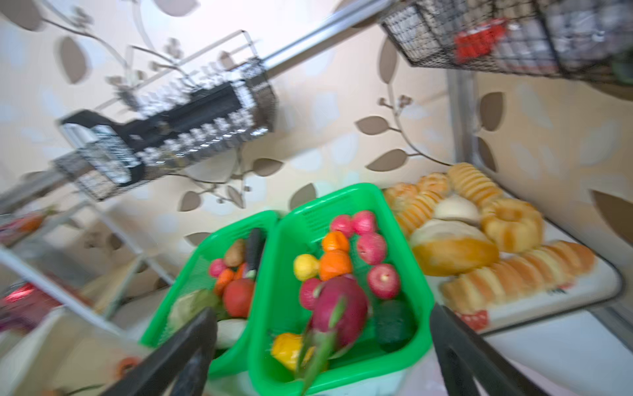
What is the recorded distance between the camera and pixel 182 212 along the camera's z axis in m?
0.63

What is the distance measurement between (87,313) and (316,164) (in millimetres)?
534

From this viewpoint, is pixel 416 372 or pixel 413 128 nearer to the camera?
pixel 416 372

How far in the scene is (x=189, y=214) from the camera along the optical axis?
2.082 feet

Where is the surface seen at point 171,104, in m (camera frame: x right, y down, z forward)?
(-0.235, -0.128, 0.339)

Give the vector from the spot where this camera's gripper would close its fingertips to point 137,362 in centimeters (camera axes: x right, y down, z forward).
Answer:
(-19.2, 11.2, 13.2)

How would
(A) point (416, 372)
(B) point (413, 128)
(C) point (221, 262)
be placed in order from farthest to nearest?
1. (C) point (221, 262)
2. (B) point (413, 128)
3. (A) point (416, 372)

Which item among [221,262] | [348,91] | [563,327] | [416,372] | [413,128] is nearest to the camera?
[416,372]

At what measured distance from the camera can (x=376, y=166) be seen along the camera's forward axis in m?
0.58

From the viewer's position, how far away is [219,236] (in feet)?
2.14

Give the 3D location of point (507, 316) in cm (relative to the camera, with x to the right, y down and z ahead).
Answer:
(25.1, 15.9, 30.3)

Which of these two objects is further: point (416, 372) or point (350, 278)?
point (350, 278)

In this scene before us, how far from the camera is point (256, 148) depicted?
55.4cm

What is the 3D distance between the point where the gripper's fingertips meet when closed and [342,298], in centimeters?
24.1

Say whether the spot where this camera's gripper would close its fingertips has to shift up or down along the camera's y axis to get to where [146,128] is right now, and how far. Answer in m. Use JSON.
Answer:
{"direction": "up", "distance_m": 0.149}

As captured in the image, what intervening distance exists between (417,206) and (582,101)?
10.50 inches

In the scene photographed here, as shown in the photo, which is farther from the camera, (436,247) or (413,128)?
(413,128)

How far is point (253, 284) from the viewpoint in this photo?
481 millimetres

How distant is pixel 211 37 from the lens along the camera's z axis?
1.424ft

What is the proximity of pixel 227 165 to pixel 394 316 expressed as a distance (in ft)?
1.61

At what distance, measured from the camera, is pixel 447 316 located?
78mm

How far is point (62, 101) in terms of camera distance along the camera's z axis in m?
0.48

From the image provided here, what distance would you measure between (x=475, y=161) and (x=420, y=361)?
478 millimetres

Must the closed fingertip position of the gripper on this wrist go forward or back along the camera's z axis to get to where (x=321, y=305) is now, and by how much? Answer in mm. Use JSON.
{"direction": "forward", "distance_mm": 235}

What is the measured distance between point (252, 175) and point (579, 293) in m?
0.62

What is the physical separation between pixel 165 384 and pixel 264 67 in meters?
0.48

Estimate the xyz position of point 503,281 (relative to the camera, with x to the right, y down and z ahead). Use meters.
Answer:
(0.253, 0.118, 0.314)
